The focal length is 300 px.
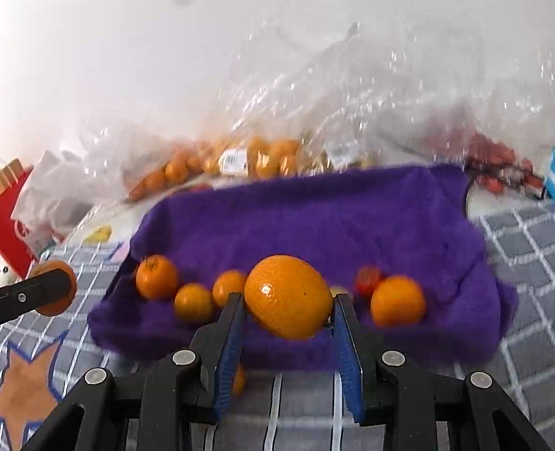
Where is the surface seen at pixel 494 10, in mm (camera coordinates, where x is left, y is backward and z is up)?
(-333, -277, 337)

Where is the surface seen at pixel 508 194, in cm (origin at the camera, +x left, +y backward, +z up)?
(-27.5, -27.6, 3.7)

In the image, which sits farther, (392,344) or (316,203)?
(316,203)

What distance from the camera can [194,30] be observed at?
406mm

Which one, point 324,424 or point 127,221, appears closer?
point 324,424

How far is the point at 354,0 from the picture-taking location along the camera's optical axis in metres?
0.34

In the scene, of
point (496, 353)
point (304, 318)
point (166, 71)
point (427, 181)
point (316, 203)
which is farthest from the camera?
point (166, 71)

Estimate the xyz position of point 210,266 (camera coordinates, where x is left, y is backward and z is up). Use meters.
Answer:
(0.069, -0.297, -0.042)

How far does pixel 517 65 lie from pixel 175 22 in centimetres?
57.8

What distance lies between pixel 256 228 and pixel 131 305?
0.16 m

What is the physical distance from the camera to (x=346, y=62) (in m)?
0.36

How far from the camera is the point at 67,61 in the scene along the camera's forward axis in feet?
1.51

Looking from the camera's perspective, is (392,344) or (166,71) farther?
(166,71)

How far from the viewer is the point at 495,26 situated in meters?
0.29

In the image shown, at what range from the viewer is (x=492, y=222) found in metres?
0.25

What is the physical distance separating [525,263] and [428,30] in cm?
22.7

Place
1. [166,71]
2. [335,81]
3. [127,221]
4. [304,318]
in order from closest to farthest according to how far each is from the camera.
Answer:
[304,318] < [335,81] < [127,221] < [166,71]

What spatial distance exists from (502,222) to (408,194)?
11.0 cm

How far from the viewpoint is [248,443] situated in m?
0.16

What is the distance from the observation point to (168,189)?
0.47 m

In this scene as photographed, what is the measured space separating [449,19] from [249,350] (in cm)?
49.9

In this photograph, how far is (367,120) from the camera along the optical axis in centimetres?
33.0

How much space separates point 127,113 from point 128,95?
0.04 m
